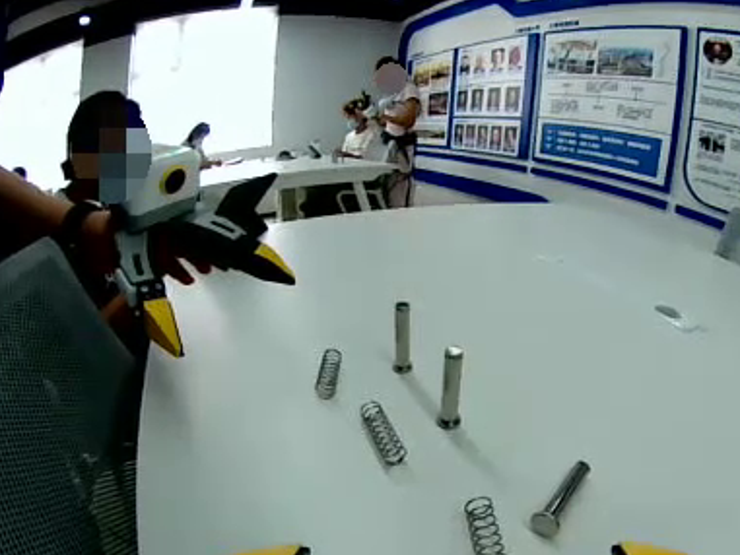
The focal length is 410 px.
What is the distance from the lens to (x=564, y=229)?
843 mm

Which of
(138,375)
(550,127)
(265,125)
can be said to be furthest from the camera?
(265,125)

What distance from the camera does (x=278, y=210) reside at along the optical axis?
426.8 centimetres

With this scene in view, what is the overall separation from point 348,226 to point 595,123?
2.218 metres

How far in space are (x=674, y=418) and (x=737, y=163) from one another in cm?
206.0

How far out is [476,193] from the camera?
3.559 metres

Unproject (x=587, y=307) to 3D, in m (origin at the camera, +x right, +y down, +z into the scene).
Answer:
(0.261, 0.030, 0.447)

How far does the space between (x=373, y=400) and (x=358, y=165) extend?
2170mm

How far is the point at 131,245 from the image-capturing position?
11.91 inches

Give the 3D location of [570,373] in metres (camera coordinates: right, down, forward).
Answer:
(0.171, 0.080, 0.315)

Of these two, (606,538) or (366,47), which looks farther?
(366,47)

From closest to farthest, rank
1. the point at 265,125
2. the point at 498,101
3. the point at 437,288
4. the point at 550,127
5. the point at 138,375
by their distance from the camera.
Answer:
the point at 138,375 < the point at 437,288 < the point at 550,127 < the point at 498,101 < the point at 265,125

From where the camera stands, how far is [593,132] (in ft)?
7.442

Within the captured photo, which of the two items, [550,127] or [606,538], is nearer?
[606,538]

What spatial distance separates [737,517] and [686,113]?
91.39 inches

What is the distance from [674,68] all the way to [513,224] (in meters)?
1.855

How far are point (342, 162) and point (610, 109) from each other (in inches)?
67.98

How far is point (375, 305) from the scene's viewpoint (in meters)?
0.456

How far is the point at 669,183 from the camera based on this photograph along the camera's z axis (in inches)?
71.59

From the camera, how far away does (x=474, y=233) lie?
30.21 inches

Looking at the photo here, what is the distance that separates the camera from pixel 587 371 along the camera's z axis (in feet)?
1.037

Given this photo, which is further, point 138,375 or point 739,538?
point 138,375

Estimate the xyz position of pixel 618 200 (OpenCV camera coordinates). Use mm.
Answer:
(1487, -543, 2180)
